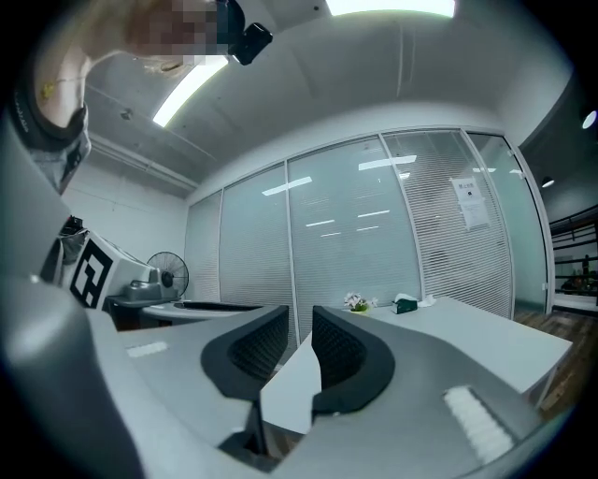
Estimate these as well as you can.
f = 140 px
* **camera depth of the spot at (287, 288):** 50.0 in.
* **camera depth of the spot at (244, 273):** 58.5 in.
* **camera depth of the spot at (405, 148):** 42.1 in.
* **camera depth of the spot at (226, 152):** 82.3 in.
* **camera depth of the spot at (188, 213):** 88.3 in.
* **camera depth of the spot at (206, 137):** 79.0 in.
